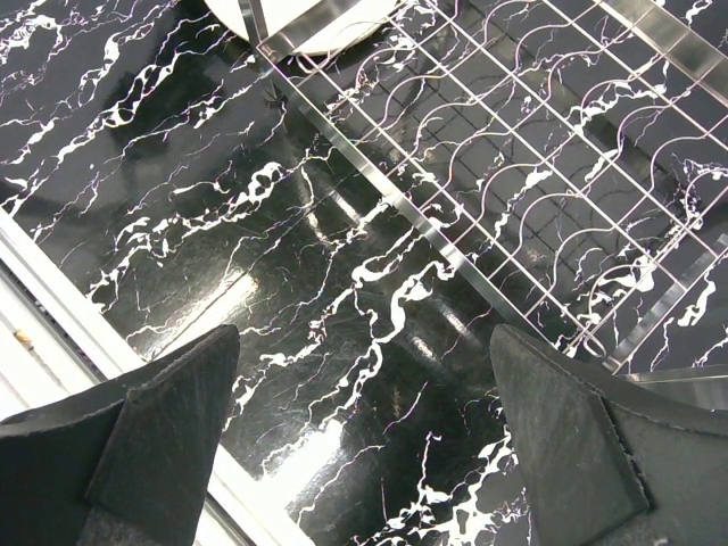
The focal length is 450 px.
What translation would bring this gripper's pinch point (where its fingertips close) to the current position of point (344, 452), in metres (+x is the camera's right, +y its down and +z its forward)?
(-0.018, 0.118, 0.202)

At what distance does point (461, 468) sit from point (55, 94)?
509mm

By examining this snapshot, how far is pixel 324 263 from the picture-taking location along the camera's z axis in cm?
39.0

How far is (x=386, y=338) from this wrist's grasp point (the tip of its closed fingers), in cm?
22.8

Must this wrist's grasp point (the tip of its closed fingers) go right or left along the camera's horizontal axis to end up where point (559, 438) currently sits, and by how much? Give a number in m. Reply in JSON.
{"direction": "right", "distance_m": 0.043}

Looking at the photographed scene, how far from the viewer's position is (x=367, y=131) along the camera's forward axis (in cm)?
42.3

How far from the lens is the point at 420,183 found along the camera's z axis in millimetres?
409

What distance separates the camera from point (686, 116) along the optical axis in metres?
0.429

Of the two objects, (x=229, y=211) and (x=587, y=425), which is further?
(x=229, y=211)

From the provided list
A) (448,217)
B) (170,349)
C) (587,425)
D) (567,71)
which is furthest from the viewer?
(567,71)

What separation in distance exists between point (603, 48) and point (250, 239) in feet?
1.319

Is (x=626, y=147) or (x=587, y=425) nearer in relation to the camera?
(x=587, y=425)

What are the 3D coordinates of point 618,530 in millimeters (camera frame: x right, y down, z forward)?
(43, 44, 76)

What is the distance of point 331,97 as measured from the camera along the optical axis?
0.432 m

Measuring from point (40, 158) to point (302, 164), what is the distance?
246mm

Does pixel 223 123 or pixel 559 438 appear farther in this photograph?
pixel 223 123

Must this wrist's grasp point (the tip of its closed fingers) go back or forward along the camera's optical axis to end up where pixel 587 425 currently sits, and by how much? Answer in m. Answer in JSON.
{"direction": "back", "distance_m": 0.065}

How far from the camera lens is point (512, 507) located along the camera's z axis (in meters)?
0.342

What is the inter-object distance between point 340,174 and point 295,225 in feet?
0.211

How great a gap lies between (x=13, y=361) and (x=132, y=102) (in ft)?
0.841

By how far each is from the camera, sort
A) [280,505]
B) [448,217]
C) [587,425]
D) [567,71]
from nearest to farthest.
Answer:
[587,425] → [280,505] → [448,217] → [567,71]

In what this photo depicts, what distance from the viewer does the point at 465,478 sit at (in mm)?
347

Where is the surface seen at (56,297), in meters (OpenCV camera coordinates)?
(-0.271, 0.017, 0.382)

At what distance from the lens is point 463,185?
0.410 m

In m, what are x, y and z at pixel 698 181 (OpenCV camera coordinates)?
(0.310, -0.090, 0.413)

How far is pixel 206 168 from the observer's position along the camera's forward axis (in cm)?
41.2

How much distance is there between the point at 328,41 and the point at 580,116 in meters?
0.258
